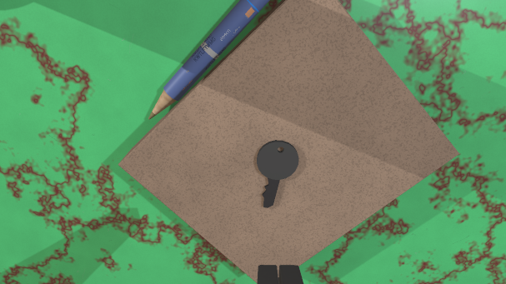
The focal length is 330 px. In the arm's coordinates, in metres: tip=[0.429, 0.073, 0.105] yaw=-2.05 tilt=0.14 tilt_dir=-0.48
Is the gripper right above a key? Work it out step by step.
Key: at (276, 166)
Going straight down, the gripper lands at: (264, 161)
Offset right in the image ≈ 0.008 m
Offset up in the image ≈ -0.004 m
Image right, in the arm's axes = (cos(yaw), sin(yaw)) = (cos(-2.05), sin(-2.05)) = (-0.461, -0.887)
Image up, in the arm's axes = (-sin(yaw), cos(yaw)) = (0.887, -0.461)
Move = offset right · image right + offset up · image up = 0.008 · (-0.461, -0.887) + (-0.004) · (0.887, -0.461) = (-0.007, -0.005) m
New position = tip + move = (0.429, 0.073) + (-0.007, -0.005) = (0.422, 0.068) m
Distance to move = √((-0.007)² + (-0.005)²) = 0.009 m
Lined up (within 0.02 m)? 0.009 < 0.02, so yes
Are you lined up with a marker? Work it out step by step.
Marker: at (232, 24)
Going straight down, the gripper lands at: (264, 161)
Offset right in the image ≈ -0.018 m
Offset up in the image ≈ 0.081 m
Image right, in the arm's axes = (cos(yaw), sin(yaw)) = (cos(-2.05), sin(-2.05)) = (-0.461, -0.887)
Image up, in the arm's axes = (-sin(yaw), cos(yaw)) = (0.887, -0.461)
Move = offset right · image right + offset up · image up = -0.018 · (-0.461, -0.887) + 0.081 · (0.887, -0.461) = (0.080, -0.021) m
New position = tip + move = (0.429, 0.073) + (0.080, -0.021) = (0.509, 0.052) m
Distance to move = √(0.080² + (-0.021)²) = 0.083 m
Lined up (within 0.02 m)? 0.083 ≥ 0.02, so no
